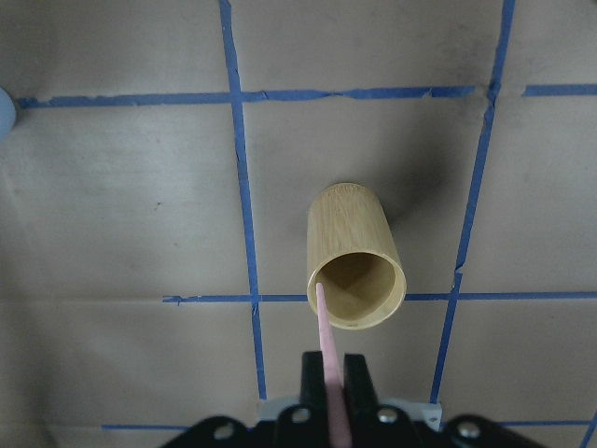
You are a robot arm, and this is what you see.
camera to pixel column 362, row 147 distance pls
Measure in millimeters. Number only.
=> 423
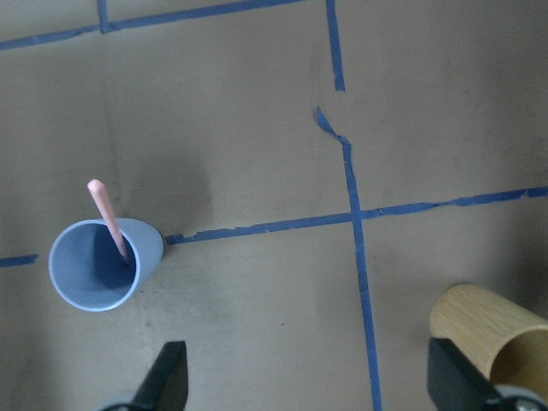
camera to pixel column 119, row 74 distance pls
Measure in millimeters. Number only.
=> 427
